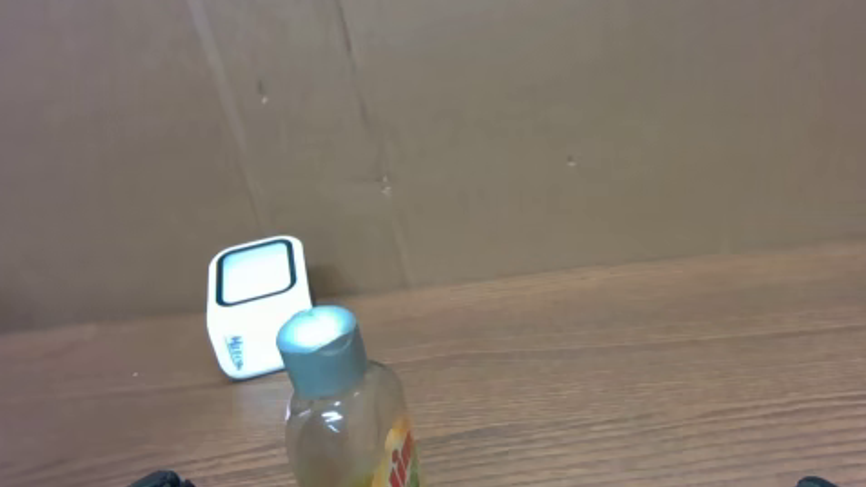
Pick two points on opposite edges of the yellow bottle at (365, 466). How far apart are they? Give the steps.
Physical span ≈ 4.7 cm
Edge pixels: (300, 486), (414, 452)
Span in the image = √((414 - 300)² + (486 - 452)²) = 119 px
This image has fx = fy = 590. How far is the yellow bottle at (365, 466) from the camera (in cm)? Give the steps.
Distance = focal length × physical span / span in the image = 590 × 4.7 / 119 = 23.3 cm
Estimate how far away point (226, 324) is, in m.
0.509
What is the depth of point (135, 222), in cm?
66.0
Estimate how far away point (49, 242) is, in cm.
68.2
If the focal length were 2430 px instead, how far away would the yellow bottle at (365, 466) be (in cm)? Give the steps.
Distance = focal length × physical span / span in the image = 2430 × 4.7 / 119 = 96.0 cm
